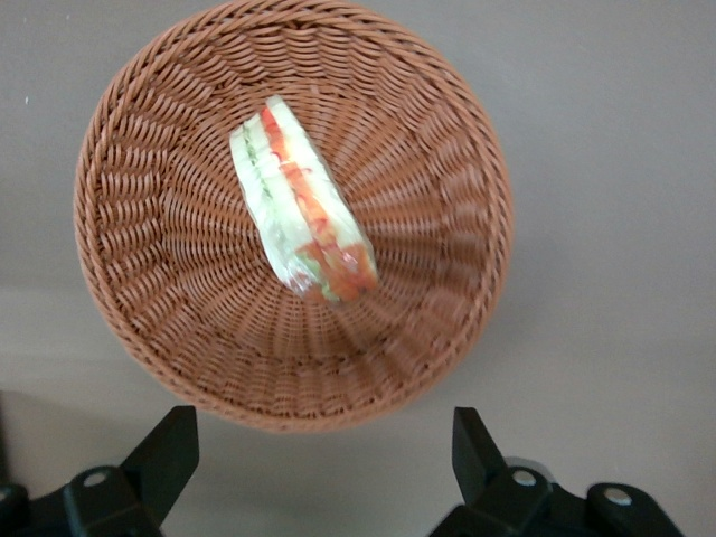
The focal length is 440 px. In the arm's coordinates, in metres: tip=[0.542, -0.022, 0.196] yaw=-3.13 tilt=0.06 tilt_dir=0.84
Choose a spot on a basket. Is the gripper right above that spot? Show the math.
Basket: at (182, 282)
Spot straight below the gripper: (353, 289)
Offset right in the picture ≈ -0.136 m
Offset up in the picture ≈ 0.009 m
Picture right, in the arm's axes = (cos(yaw), sin(yaw)) = (cos(-3.13), sin(-3.13)) = (-1.000, -0.012)
Picture up, in the arm's axes = (-sin(yaw), cos(yaw)) = (0.012, -1.000)
Move = offset right × picture right + offset up × picture up = -0.136 × (-1.000, -0.012) + 0.009 × (0.012, -1.000) = (0.136, -0.007) m
New position = tip + move = (0.542, -0.022) + (0.136, -0.007) = (0.678, -0.029) m
Distance to move = √(0.136² + (-0.007)²) = 0.136 m
Lined up (within 0.02 m)? 0.136 ≥ 0.02, so no
